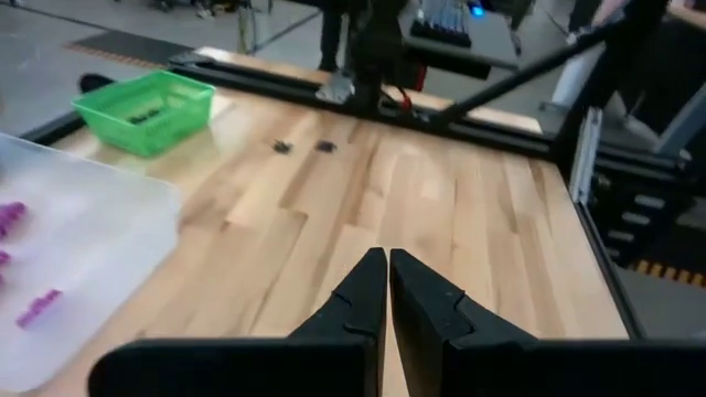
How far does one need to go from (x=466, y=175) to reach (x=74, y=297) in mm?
499

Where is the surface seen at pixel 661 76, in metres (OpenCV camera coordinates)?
(2.142, -0.878, 2.481)

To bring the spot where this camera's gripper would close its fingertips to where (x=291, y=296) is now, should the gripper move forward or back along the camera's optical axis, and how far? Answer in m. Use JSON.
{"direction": "forward", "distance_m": 0.235}

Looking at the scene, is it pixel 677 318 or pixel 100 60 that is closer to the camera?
pixel 677 318

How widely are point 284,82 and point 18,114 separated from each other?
2.164 m

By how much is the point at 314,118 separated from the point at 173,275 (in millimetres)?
369

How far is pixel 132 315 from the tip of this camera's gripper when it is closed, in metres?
0.293

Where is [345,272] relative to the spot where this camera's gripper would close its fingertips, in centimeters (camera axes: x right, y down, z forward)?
(-2.1, 5.6, 26.6)

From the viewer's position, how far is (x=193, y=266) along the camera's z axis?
35.4cm

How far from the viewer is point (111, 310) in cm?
30.6

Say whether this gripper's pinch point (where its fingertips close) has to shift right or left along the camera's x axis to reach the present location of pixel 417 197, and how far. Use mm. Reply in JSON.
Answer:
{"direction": "right", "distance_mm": 74}

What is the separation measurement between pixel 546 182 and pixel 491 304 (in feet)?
0.973

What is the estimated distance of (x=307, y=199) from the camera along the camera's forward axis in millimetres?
459

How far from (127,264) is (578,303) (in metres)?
0.461

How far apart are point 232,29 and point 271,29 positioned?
1.282ft

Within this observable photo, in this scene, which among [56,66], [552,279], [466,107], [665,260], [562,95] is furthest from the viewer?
[562,95]

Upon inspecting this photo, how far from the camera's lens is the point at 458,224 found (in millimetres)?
462

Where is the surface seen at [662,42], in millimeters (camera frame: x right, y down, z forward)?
(2129, -1107, 2459)

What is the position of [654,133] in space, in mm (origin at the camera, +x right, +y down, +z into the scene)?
(2185, -496, 2586)

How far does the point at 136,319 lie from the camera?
0.997ft

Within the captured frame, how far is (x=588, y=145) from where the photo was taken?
1.805 ft

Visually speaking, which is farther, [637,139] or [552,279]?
[637,139]

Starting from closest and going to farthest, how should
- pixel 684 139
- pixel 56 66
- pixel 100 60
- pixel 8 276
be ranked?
pixel 8 276 < pixel 684 139 < pixel 56 66 < pixel 100 60

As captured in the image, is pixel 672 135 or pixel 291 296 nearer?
pixel 291 296

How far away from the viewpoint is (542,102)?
3.117 metres

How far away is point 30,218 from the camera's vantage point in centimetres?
36.7

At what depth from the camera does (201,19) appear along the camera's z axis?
3.605 metres
